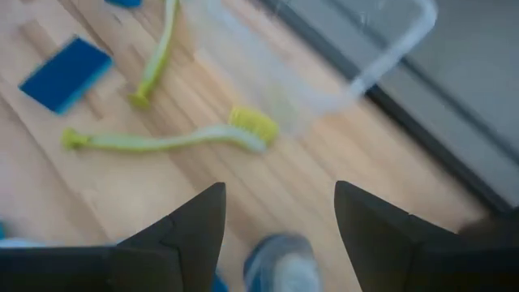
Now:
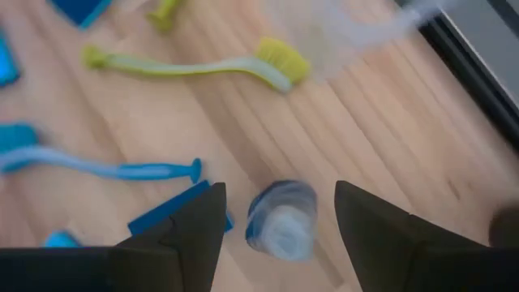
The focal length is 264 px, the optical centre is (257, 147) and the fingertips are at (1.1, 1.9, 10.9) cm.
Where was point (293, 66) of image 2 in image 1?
[265, 129]
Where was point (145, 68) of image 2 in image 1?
[126, 145]
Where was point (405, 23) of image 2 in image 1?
[354, 92]
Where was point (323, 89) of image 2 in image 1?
[293, 147]
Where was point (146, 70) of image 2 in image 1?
[127, 147]
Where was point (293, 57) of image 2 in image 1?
[263, 121]
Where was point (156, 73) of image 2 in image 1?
[138, 148]
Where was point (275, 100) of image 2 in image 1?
[253, 163]
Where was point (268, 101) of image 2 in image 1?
[247, 164]
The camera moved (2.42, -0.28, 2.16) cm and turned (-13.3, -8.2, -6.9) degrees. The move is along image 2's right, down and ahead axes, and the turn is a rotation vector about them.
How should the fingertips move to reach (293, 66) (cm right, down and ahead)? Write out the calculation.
Same point in image 1: (265, 129)
Lens distortion: small
Corrected for the turn = (265, 129) rotated by (13.3, 8.2, 6.9) degrees = (311, 68)
Shift in x = 311 − 293 = 18 px
Pixels from centre = 311 − 257 = 54 px
Depth = (focal length × move right − pixels from centre × move ahead) ÷ shift = (264 × 2.42 − 54 × 2.16) ÷ 18 = (638.88 − 116.64) ÷ 18 = 522.24 ÷ 18 = 29.0 cm
Right of the camera = (x − centre x) × depth ÷ focal length = (293 − 257) × 29.0 ÷ 264 = 4.0 cm
Down from the camera = (y − centre y) × depth ÷ focal length = (66 − 147) × 29.0 ÷ 264 = -8.9 cm
From the fingertips = (right, down, depth) − fingertips = (4.0, -8.9, 29.0) − (1.1, 1.9, 10.9) = (2.9, -10.8, 18.1) cm
Between the fingers? no
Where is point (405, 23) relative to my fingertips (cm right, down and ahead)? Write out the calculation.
Same point in image 1: (354, 92)
Lens distortion: small
Corrected for the turn = (354, 92) rotated by (13.3, 8.2, 6.9) degrees = (421, 34)
Shift in x = 421 − 405 = 16 px
Pixels from centre = 421 − 257 = 164 px
Depth = (focal length × move right − pixels from centre × move ahead) ÷ shift = (264 × 2.42 − 164 × 2.16) ÷ 16 = (638.88 − 354.24) ÷ 16 = 284.64 ÷ 16 = 17.8 cm
Right of the camera ≈ 10.1 cm
Down from the camera ≈ -8.5 cm
From the fingertips = (right, down, depth) − fingertips = (10.1, -8.5, 17.8) − (1.1, 1.9, 10.9) = (9.0, -10.4, 6.9) cm
Between the fingers? no
